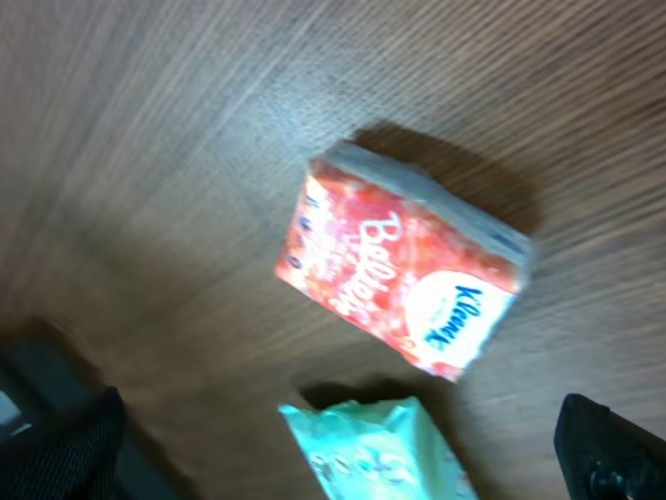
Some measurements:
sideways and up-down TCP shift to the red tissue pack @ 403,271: right 2 cm, then up 1 cm
